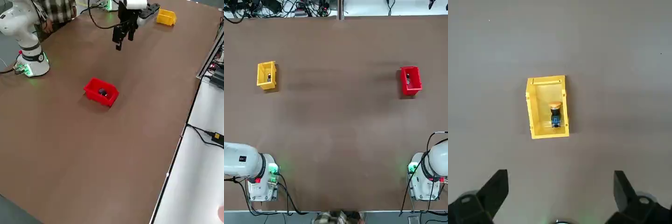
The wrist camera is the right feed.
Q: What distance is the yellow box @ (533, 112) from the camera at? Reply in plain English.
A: The depth is 0.556 m.
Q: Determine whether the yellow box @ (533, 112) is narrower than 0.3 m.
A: Yes.
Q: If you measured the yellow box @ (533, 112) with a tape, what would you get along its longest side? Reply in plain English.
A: Around 0.187 m, longest side.
